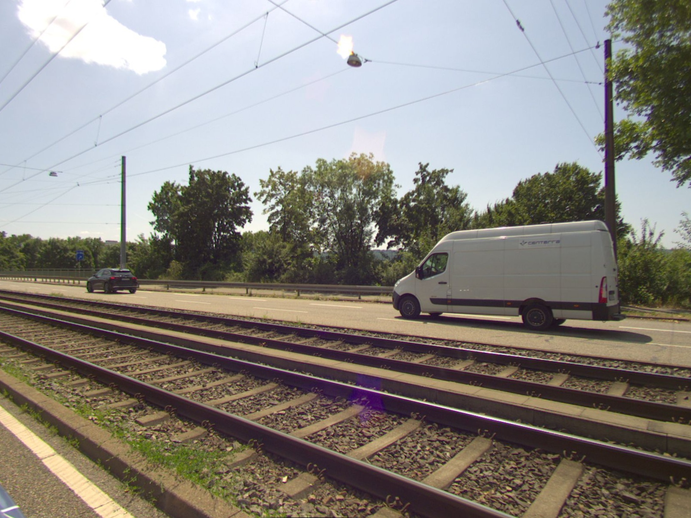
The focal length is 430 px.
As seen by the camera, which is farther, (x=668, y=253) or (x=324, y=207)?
(x=324, y=207)

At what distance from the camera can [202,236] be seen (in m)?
36.5

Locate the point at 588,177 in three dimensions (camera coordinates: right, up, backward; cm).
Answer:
(2089, 686, -3878)

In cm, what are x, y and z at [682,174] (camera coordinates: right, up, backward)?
(1680, 411, -2277)

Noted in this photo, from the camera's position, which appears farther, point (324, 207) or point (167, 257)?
point (167, 257)

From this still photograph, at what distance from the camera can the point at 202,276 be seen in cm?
3484

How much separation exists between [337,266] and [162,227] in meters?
23.2

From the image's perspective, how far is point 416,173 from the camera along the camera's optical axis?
116 feet

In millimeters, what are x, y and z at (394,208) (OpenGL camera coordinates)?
(3245, 3295, -29201)

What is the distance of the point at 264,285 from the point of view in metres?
30.5

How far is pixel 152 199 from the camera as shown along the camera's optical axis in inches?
1667

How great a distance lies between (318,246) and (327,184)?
461 cm

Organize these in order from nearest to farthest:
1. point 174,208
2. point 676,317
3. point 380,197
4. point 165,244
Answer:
1. point 676,317
2. point 380,197
3. point 174,208
4. point 165,244

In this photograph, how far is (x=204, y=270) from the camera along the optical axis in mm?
34943

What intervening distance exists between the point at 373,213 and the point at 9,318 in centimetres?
2385

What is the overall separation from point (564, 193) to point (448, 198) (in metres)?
11.5

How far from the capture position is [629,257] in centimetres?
1031

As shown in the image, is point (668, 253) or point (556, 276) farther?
point (556, 276)

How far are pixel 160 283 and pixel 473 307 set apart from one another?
3289 centimetres

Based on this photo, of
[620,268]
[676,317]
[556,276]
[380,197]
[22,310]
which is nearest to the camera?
[676,317]

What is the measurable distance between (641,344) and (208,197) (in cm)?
3326

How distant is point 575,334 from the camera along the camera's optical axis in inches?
432

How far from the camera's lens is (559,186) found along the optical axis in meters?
39.3
